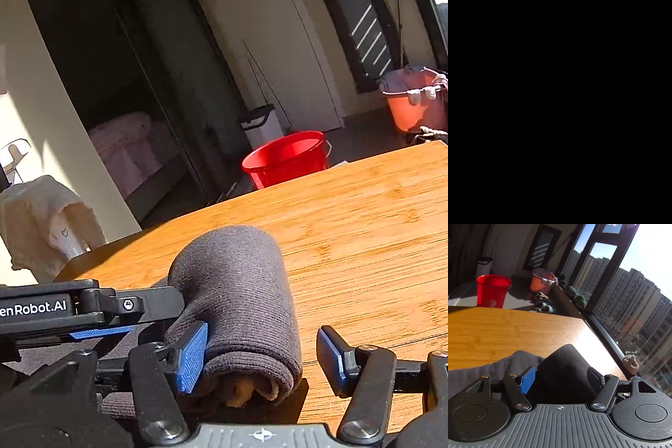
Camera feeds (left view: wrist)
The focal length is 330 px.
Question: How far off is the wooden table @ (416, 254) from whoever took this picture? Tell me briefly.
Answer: Maybe 0.7 feet.

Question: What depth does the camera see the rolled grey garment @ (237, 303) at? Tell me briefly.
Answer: 0.5 feet or so.

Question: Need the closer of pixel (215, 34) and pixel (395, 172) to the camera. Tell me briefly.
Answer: Pixel (395, 172) is in front.

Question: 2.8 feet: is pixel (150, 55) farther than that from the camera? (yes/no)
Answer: Yes

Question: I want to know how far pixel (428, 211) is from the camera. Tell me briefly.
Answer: It's 0.8 feet away.

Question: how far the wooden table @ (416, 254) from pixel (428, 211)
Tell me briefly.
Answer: My estimate is 0.2 feet.

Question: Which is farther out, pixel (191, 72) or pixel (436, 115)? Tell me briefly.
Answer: The farther one is pixel (191, 72).

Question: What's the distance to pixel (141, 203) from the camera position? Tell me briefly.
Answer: It's 7.0 feet away.

